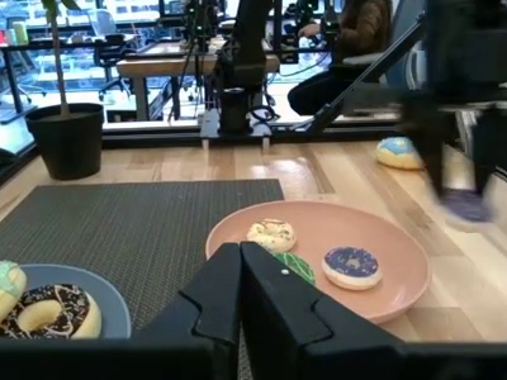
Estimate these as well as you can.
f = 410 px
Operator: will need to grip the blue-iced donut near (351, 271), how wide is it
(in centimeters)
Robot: 4.4 centimeters.
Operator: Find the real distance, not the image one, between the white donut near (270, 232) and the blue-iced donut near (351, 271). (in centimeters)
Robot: 8.3 centimeters.
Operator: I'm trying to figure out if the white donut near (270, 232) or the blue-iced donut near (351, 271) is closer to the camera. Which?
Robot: The blue-iced donut.
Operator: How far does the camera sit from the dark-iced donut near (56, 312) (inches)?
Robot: 11.0 inches.
